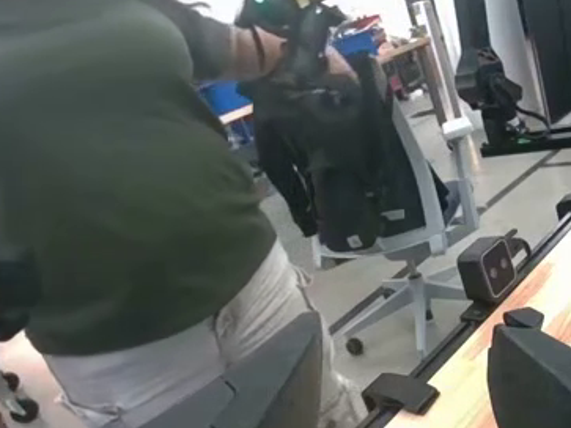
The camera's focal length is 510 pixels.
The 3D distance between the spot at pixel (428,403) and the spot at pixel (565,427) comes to 32cm.
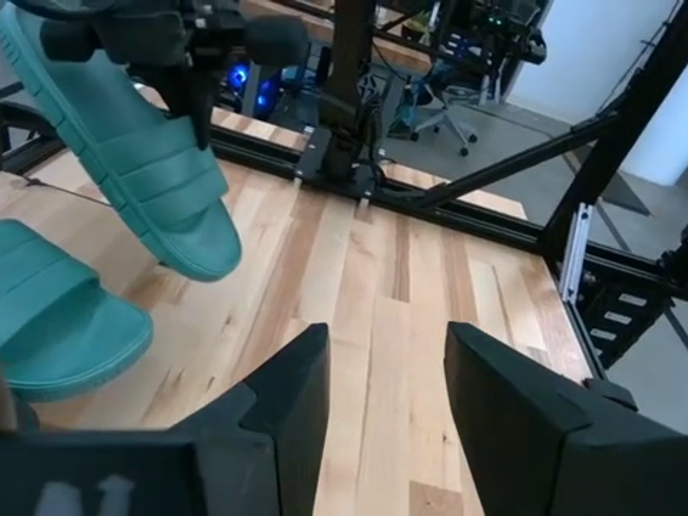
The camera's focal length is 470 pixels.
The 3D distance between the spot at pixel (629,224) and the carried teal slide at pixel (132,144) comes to 379cm.
